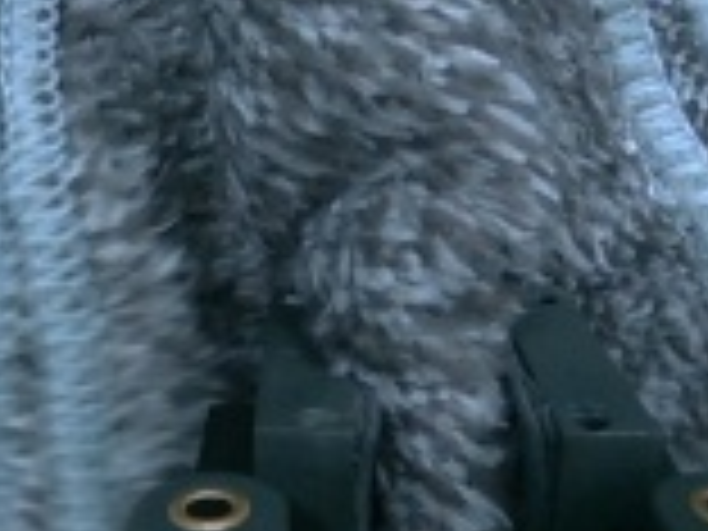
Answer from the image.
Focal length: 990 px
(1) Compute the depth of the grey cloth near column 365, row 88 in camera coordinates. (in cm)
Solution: 9.4 cm or so.
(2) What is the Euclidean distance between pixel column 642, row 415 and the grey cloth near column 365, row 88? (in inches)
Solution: Straight line: 1.5 in.
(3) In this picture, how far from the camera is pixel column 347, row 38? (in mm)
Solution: 95 mm.
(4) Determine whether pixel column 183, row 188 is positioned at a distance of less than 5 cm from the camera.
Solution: No.
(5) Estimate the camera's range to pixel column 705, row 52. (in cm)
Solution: Approximately 12.8 cm.
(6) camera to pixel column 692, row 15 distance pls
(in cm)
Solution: I'd estimate 12.7 cm.
